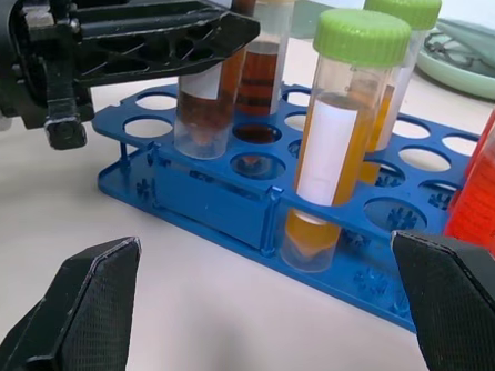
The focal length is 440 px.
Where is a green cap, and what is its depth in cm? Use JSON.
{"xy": [363, 38], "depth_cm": 14.3}
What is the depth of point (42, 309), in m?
0.07
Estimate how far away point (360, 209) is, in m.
0.19
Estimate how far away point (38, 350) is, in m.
0.06
